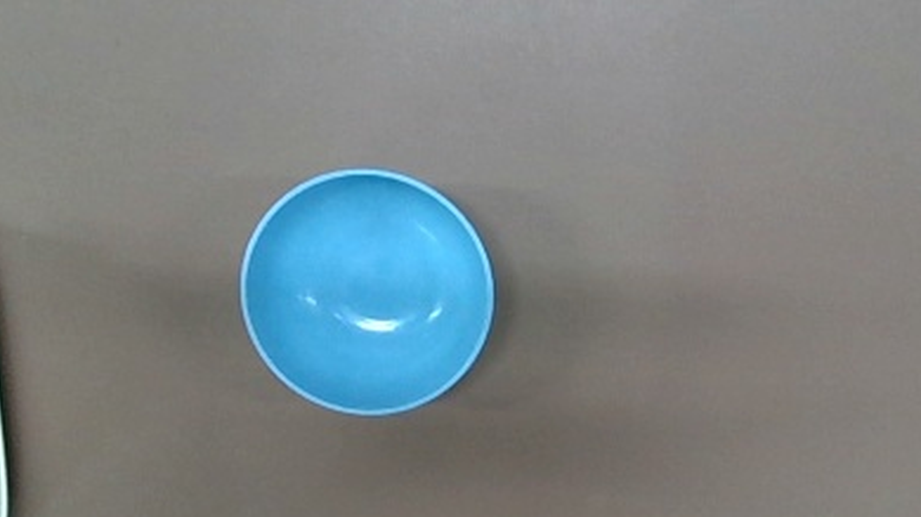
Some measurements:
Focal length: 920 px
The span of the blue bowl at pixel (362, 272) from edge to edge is 0.138 m.
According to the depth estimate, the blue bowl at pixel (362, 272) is 0.533 m from the camera.
